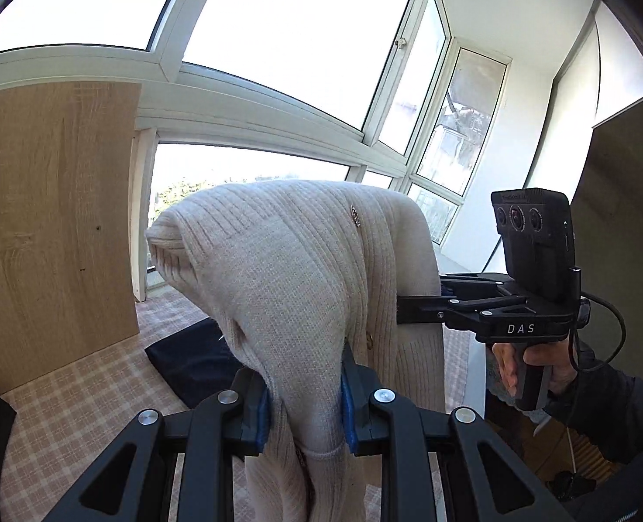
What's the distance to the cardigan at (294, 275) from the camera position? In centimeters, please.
Approximately 8.9 cm.

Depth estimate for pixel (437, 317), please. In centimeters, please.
Approximately 13.9 cm.

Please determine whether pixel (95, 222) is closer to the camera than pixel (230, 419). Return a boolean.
False

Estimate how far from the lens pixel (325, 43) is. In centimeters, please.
Approximately 56.0 cm.

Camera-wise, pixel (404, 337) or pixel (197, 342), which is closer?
Pixel (404, 337).

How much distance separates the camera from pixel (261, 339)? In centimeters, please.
Approximately 8.1 cm.

